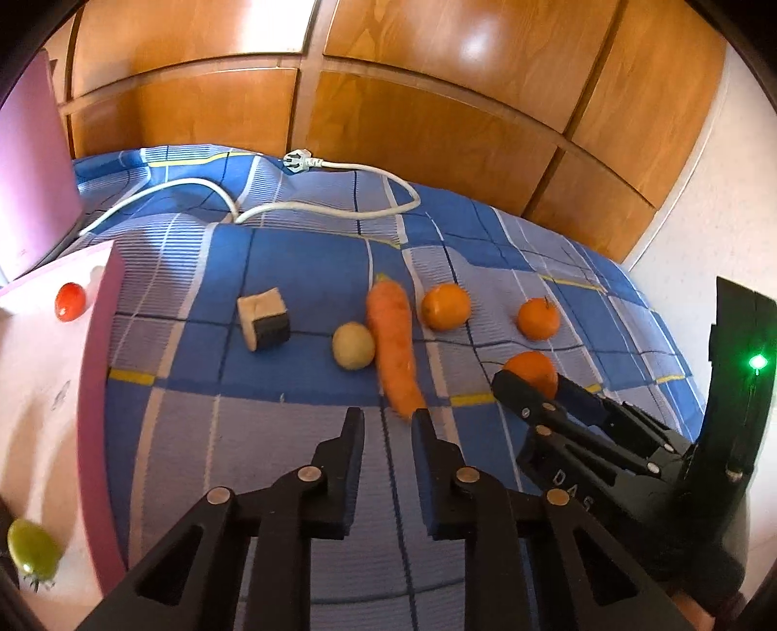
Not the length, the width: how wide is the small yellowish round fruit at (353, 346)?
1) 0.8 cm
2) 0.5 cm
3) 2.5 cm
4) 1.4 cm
3

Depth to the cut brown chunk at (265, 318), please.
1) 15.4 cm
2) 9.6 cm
1

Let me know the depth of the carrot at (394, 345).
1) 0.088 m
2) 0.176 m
2

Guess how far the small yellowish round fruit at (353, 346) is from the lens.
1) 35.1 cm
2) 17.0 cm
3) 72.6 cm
2

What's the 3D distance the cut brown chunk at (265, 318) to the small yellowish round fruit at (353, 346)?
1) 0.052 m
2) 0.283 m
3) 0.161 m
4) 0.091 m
1

